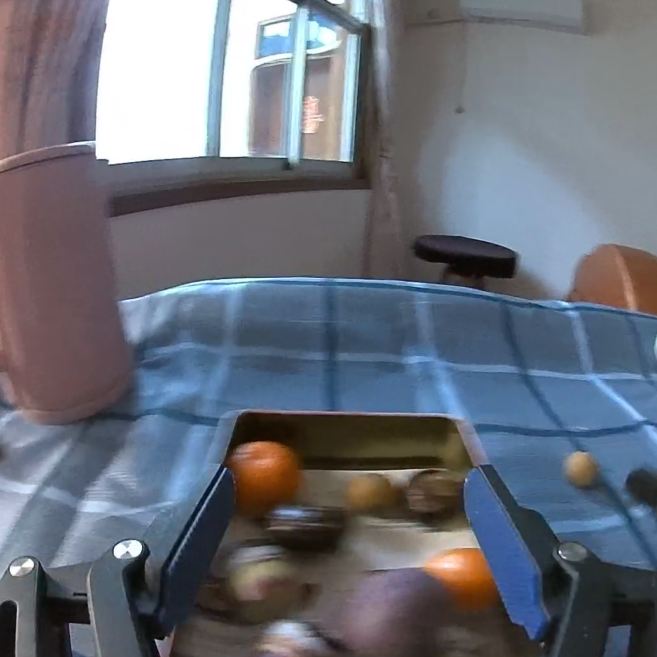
(1) Let me know whether the small round tan-brown fruit at (369, 492) exceeds 50 mm in width. Answer yes or no.
Solution: No
(2) Depth to the orange at (463, 571), please. Roughly is fine.
Solution: 161 mm
(3) Between the stool at (470, 259) and the small round tan-brown fruit at (369, 492), how far is it? Roughly is fine.
Solution: 2004 mm
